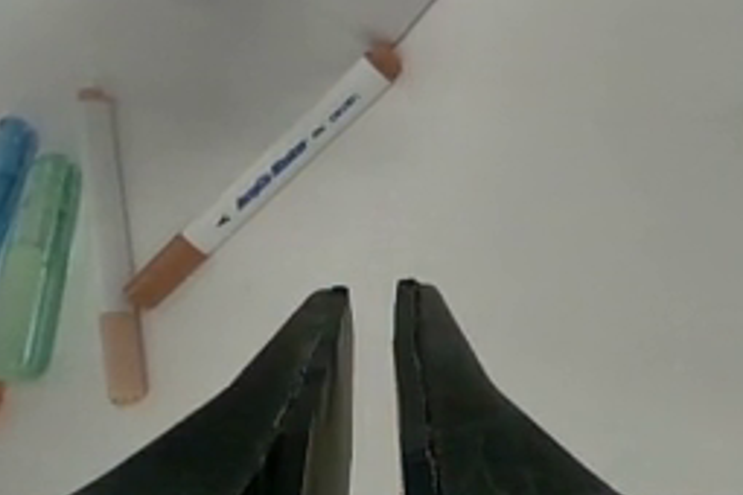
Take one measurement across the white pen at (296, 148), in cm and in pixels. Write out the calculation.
Real span: about 12.4 cm
Edge pixels: (133, 304), (396, 53)
Span in pixels = sqrt((396 - 133)^2 + (304 - 53)^2) = 364 px
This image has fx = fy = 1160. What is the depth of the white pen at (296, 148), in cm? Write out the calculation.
Depth = focal length * real span / span in pixels = 1160 * 12.4 / 364 = 39.5 cm
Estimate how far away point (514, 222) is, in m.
0.337
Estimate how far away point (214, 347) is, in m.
0.376
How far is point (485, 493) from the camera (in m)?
0.082
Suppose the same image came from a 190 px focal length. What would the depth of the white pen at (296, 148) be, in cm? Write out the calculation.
Depth = focal length * real span / span in pixels = 190 * 12.4 / 364 = 6.5 cm
